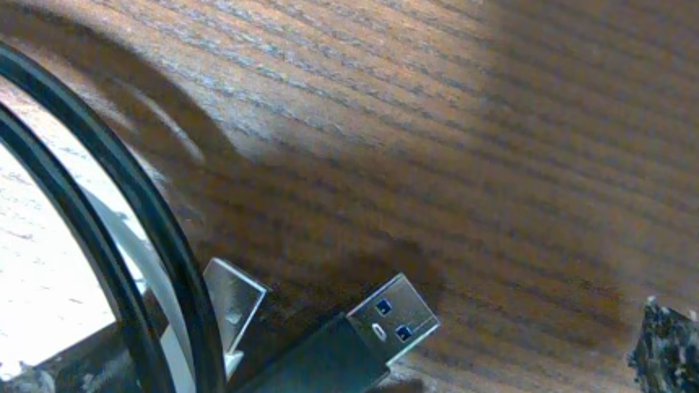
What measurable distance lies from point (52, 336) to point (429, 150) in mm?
78

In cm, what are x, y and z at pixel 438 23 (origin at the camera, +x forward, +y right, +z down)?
(9.0, 1.5, -3.0)

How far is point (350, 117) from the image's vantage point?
0.093 meters

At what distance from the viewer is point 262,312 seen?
9.9cm

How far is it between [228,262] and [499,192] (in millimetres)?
51

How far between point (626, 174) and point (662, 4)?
0.100 ft

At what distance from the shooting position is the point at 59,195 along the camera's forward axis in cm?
8.8

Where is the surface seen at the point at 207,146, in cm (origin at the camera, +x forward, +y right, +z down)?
(9.5, -2.5, -0.9)

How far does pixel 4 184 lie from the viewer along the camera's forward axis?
97 mm

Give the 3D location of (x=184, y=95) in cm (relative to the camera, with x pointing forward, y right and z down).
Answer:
(9.3, -2.9, -1.8)

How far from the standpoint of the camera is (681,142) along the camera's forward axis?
0.301ft

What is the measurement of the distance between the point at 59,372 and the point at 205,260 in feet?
0.098

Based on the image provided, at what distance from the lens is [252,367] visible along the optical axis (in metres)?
0.101

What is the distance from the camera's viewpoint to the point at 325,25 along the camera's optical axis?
0.091m

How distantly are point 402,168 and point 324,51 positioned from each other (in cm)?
2.5

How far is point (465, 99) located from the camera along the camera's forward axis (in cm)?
9.2

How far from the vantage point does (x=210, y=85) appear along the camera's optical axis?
0.305ft
